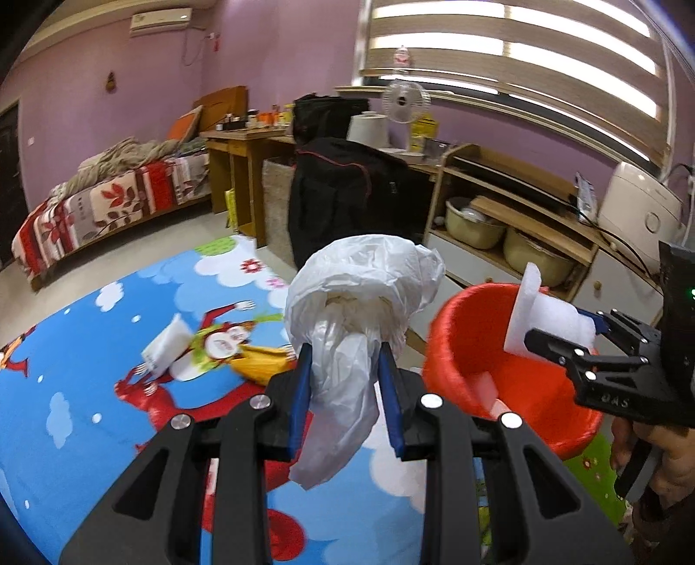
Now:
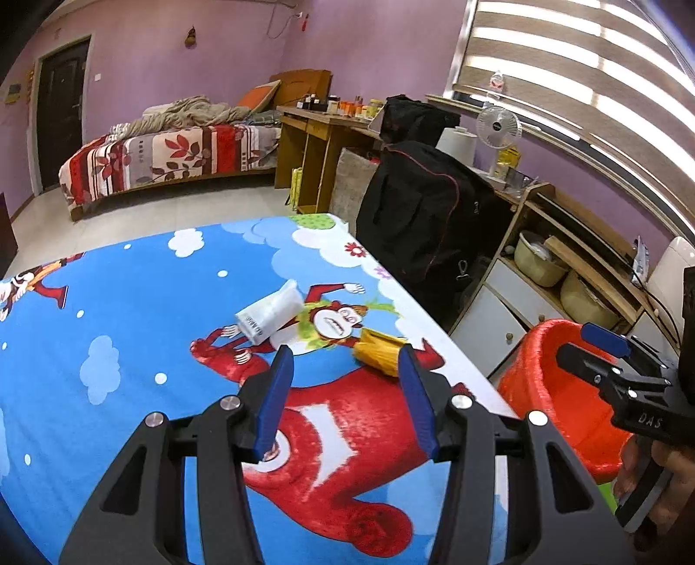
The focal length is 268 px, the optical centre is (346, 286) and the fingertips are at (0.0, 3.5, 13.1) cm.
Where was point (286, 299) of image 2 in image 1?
[173, 332]
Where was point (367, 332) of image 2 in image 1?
[242, 348]
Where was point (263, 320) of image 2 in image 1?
[156, 355]
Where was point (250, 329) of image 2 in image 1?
[149, 364]
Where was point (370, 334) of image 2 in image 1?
[245, 349]
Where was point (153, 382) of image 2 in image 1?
[92, 422]
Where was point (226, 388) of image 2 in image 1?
[141, 418]
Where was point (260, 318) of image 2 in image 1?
[154, 353]
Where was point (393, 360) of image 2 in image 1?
[267, 370]
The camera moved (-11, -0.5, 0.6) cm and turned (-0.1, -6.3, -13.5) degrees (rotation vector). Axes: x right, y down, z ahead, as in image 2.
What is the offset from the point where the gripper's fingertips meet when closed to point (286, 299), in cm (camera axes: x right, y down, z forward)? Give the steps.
Same point in image 1: (173, 332)
Lens distortion: too large to triangulate
Depth ~ 25.9 cm
Right of the camera = (x - centre x) * depth / focal length = (286 - 346) * 25.9 / 268 = -5.8 cm
Down from the camera = (y - centre y) * depth / focal length = (299 - 286) * 25.9 / 268 = 1.3 cm
From the fingertips = (right, down, depth) - fingertips = (-5.8, 1.3, 25.9) - (0.0, 3.5, 13.1) = (-5.8, -2.2, 12.8) cm
Between the fingers? no
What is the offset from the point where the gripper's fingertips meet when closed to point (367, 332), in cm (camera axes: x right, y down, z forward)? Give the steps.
Same point in image 1: (242, 348)
Lens distortion: too large to triangulate
Depth ~ 26.1 cm
Right of the camera = (x - centre x) * depth / focal length = (367 - 346) * 26.1 / 268 = 2.0 cm
Down from the camera = (y - centre y) * depth / focal length = (332 - 286) * 26.1 / 268 = 4.5 cm
From the fingertips = (right, down, depth) - fingertips = (2.0, 4.5, 26.1) - (0.0, 3.5, 13.1) = (2.0, 1.0, 13.0) cm
Between the fingers? no
